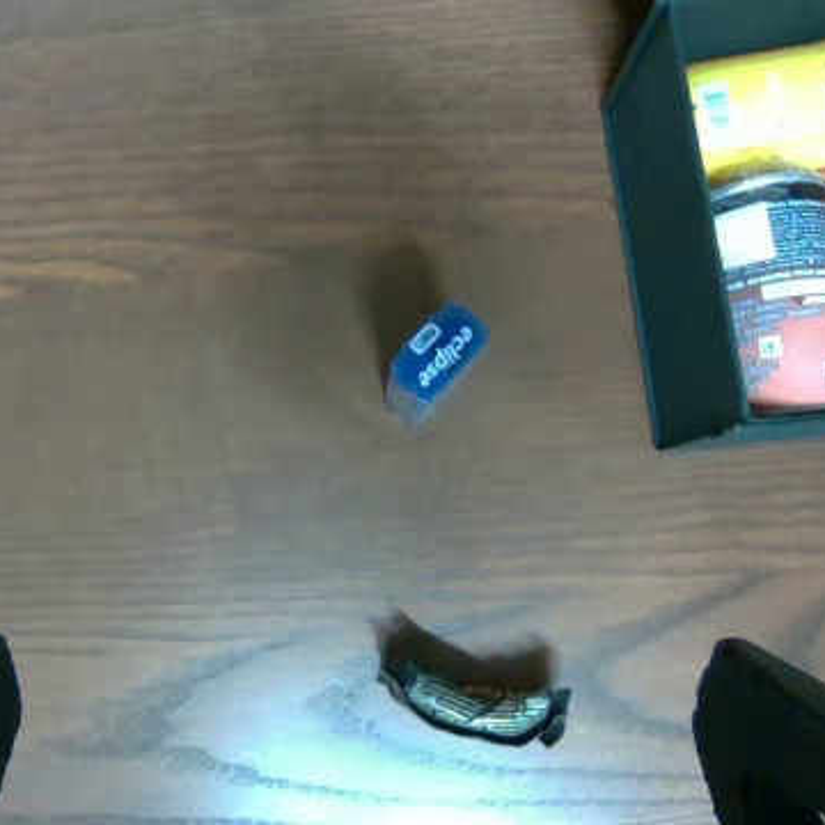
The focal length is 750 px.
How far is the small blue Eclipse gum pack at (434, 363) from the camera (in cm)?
28.7
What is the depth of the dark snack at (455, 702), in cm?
32.1
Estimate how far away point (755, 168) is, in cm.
30.8
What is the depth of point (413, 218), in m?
0.375
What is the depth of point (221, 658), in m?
0.343
